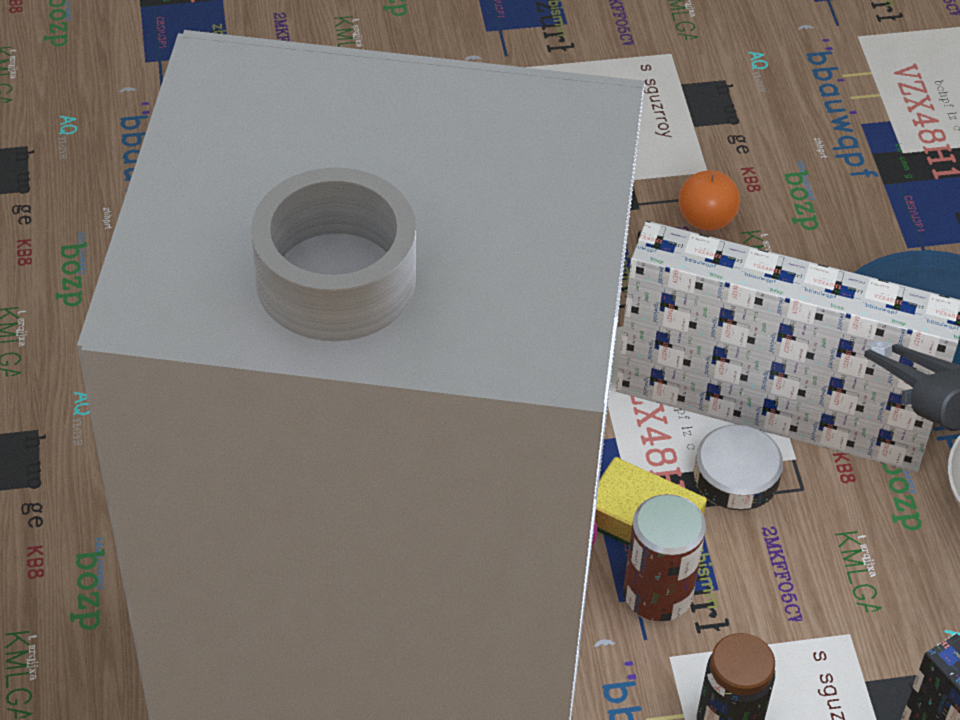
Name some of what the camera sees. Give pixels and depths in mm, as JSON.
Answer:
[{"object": "jar", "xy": [737, 679], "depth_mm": 1858}, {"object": "box", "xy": [778, 343], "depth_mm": 2060}]

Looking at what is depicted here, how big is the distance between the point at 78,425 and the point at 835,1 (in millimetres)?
1050

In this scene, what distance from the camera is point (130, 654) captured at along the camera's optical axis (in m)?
1.99

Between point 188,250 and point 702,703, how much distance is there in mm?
785

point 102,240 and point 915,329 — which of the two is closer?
point 915,329

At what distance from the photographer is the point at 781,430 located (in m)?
2.16

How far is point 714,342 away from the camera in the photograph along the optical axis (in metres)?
2.09

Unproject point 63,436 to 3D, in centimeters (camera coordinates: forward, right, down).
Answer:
(214.4, -41.4, 7.6)

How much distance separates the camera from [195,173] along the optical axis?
138.1 cm

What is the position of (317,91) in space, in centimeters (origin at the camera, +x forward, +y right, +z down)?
(143.0, -10.8, -17.8)

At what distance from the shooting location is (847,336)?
2.02 meters

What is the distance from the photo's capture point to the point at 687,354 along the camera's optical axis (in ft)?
6.94

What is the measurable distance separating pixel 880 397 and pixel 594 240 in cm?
79.2

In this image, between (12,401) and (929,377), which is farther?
(12,401)

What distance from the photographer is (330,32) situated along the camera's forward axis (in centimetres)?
252.0

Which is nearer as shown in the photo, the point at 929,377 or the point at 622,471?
the point at 929,377

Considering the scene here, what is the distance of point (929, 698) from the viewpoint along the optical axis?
6.061ft

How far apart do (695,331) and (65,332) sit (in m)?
0.65
